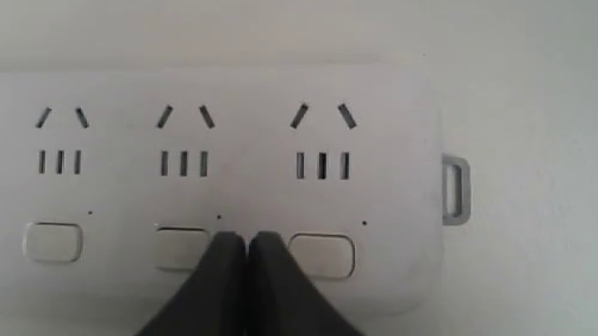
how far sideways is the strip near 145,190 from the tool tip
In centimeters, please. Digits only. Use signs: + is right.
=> -2.9
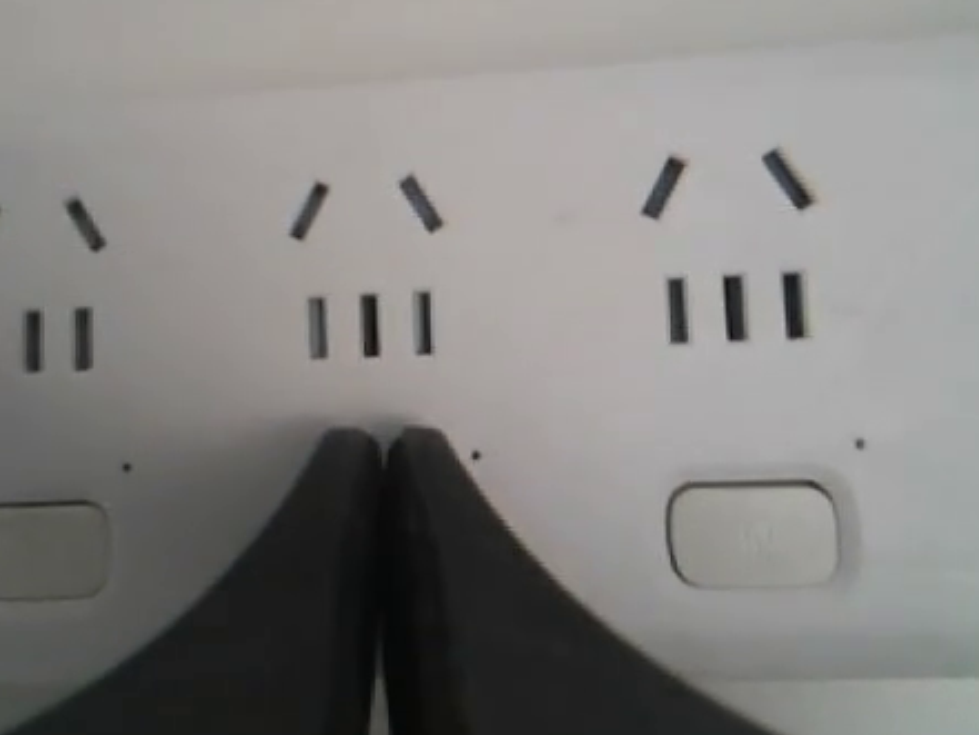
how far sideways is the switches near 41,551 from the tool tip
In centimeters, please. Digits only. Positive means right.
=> -3.9
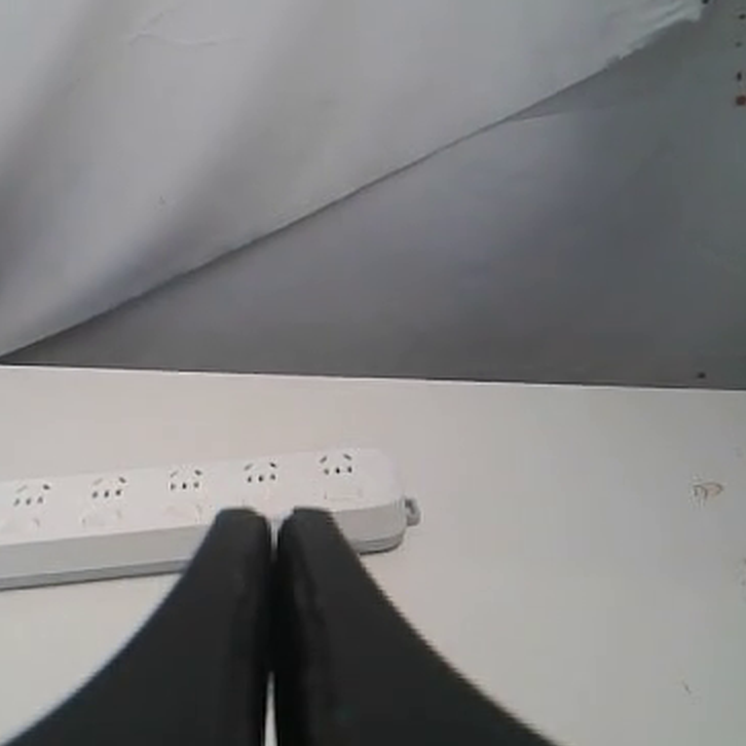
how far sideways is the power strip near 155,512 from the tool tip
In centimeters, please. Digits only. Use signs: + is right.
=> -5.2
